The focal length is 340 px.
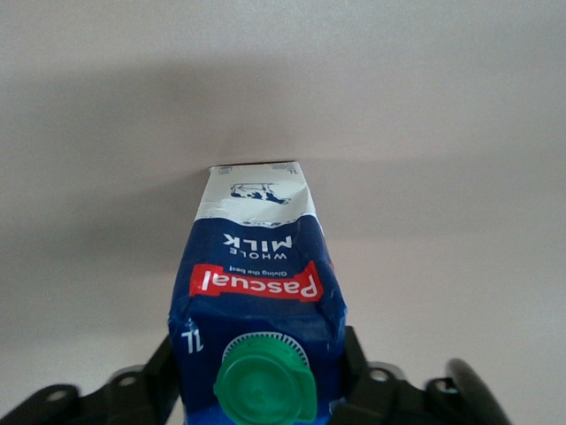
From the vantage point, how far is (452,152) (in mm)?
296

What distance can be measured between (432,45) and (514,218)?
7.47 inches

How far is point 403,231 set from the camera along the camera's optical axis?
1.072 ft

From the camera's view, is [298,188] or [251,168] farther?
[251,168]

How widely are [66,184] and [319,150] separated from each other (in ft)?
0.680

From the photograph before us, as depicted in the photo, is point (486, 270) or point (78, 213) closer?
point (78, 213)

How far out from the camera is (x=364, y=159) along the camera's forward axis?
291 millimetres

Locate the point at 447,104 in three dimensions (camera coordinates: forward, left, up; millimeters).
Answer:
(277, -132, 89)

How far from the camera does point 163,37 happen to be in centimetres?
23.7

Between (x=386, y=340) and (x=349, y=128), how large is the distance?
0.248m

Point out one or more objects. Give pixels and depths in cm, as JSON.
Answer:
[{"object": "milk", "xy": [257, 275], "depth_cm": 15.0}]

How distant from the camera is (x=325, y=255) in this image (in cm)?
16.6

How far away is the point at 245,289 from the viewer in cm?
14.0

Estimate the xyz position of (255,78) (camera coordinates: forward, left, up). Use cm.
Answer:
(25.4, 2.2, 10.1)

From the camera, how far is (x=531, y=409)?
0.479 meters

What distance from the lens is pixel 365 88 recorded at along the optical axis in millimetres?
265

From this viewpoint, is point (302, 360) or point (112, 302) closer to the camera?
point (302, 360)

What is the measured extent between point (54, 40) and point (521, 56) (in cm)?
34.4
